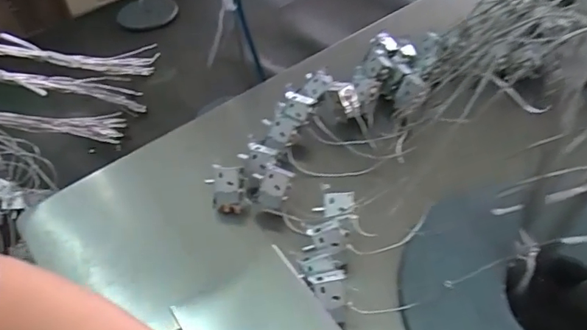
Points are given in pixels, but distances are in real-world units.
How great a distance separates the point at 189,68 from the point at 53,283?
0.820 m

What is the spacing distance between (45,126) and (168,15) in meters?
0.516

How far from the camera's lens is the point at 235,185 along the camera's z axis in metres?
0.583

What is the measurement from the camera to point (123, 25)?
1.171 meters

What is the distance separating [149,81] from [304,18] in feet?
1.357

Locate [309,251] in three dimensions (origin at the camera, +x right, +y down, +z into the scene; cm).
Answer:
(1.7, 9.2, 52.1)

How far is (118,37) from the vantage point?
116.6 centimetres

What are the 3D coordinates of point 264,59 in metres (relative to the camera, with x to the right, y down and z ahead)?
(-0.066, -0.242, 1.110)

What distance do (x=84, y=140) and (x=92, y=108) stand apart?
2.52 inches

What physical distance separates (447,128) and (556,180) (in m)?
0.308

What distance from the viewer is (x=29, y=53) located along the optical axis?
2.622 ft

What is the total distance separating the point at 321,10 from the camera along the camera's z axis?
1233mm

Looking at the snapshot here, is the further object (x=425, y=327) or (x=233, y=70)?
(x=233, y=70)

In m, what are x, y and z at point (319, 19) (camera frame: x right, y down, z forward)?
(0.067, -0.366, 1.222)

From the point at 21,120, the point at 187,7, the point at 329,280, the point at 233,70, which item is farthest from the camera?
the point at 187,7

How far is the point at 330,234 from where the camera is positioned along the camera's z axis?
0.517 m

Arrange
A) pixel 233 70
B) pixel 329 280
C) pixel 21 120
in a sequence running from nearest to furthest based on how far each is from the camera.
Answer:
pixel 329 280
pixel 21 120
pixel 233 70

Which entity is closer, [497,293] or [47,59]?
[497,293]

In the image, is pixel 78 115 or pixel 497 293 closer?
pixel 497 293

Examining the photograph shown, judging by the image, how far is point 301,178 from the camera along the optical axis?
0.634 metres

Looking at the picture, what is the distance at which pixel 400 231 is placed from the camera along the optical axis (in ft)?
1.718

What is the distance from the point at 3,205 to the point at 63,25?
536 millimetres

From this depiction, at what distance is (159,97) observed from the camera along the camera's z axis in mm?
1152
